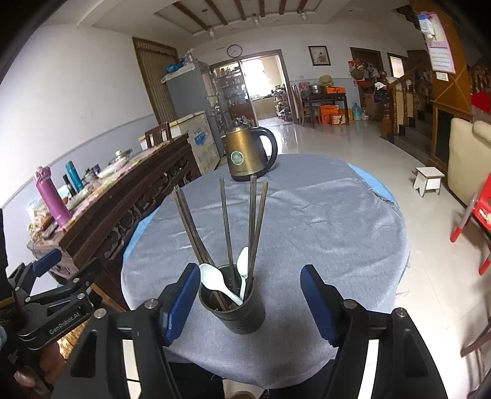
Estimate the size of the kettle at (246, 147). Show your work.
Physical size ≈ 19.6 cm
Edges: (225, 153), (276, 141)
Size in the image = √((276 - 225)² + (153 - 141)²) = 52 px
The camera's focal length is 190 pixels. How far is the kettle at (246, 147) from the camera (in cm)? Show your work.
Distance from the camera = focal length × physical size / size in the image = 190 × 19.6 / 52 = 71.6 cm
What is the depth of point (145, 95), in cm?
195.8
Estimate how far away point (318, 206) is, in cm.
48.7
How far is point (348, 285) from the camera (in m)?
0.29
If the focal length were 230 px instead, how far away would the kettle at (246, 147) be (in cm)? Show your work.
Distance from the camera = focal length × physical size / size in the image = 230 × 19.6 / 52 = 86.7 cm
